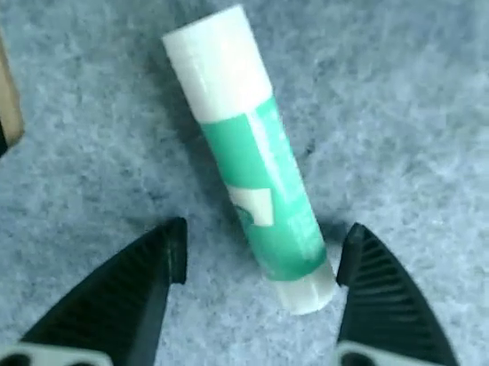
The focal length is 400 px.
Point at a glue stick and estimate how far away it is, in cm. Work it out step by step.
Location: (251, 162)
Opposite edges: (223, 179), (292, 151)
Size in the image = √((292 − 223)² + (179 − 151)²) = 74 px
True size ≈ 1.9 cm
Depth = focal length × true size ÷ size in the image = 400 × 1.9 ÷ 74 = 10.3 cm
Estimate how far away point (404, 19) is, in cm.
10.0
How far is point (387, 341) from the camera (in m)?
0.08
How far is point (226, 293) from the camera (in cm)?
12.9
